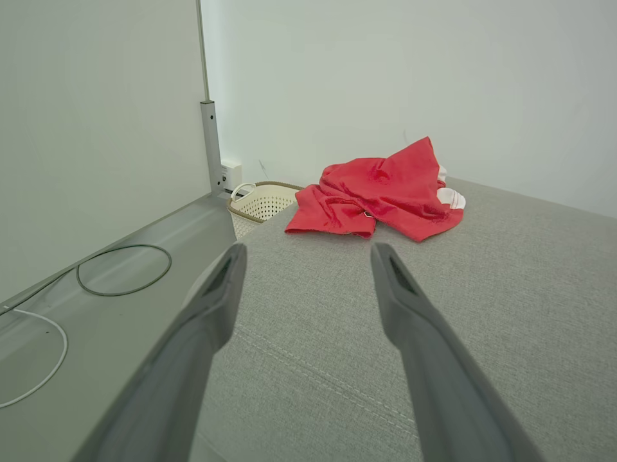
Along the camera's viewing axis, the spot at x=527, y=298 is 295mm out.
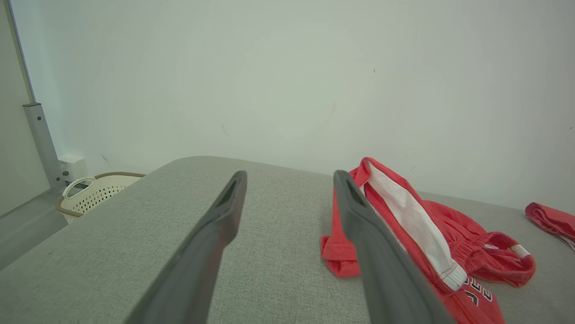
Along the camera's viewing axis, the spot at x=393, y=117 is 571mm out.
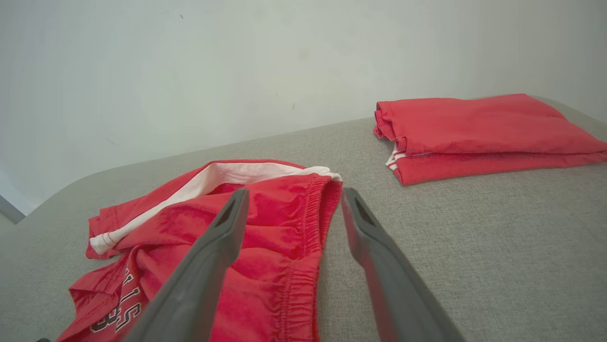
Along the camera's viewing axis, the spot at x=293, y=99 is 549mm out.
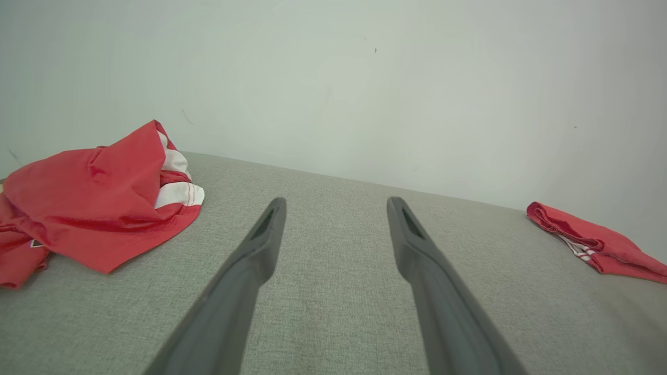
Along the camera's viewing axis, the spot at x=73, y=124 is 560mm out.
